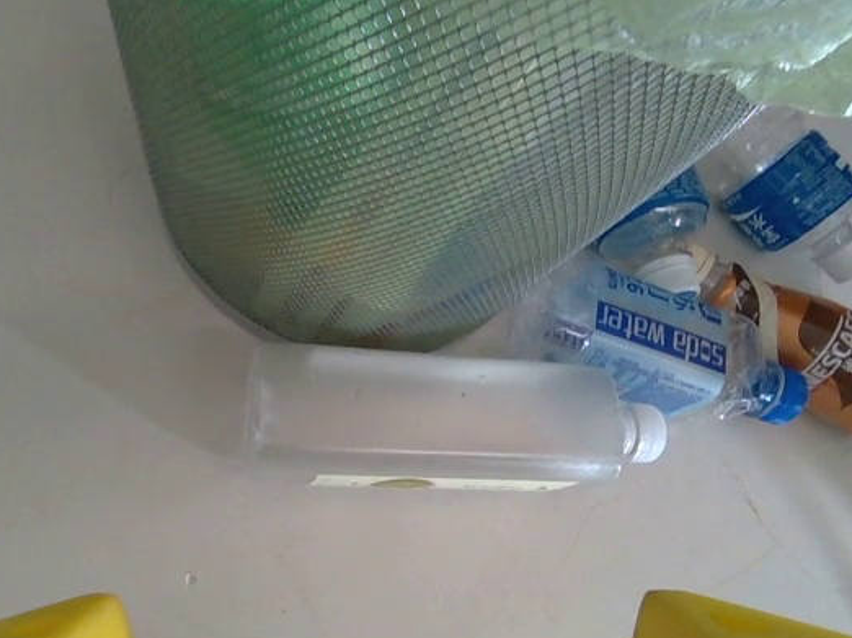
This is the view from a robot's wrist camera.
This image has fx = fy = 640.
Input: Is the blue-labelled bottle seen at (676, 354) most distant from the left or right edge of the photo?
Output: Left.
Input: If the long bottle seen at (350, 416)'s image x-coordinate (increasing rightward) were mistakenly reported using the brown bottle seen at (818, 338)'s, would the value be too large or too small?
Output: Too large.
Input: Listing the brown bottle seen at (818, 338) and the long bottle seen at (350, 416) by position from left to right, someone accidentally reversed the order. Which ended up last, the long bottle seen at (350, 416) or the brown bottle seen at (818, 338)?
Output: The long bottle.
